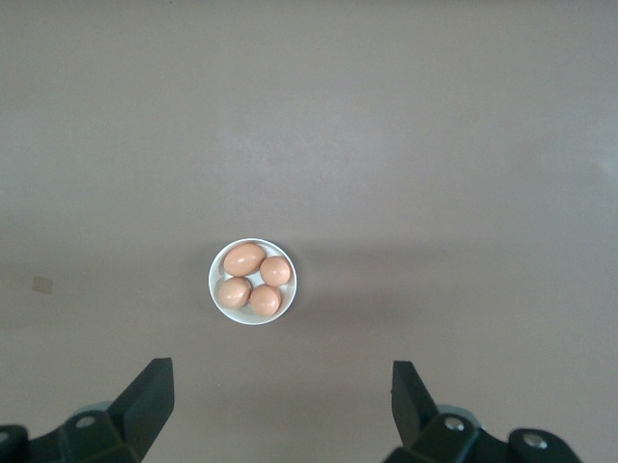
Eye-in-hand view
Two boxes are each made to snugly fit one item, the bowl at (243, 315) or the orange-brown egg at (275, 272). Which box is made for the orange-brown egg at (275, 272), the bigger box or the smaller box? The smaller box.
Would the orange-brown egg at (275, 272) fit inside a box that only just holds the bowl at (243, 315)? Yes.
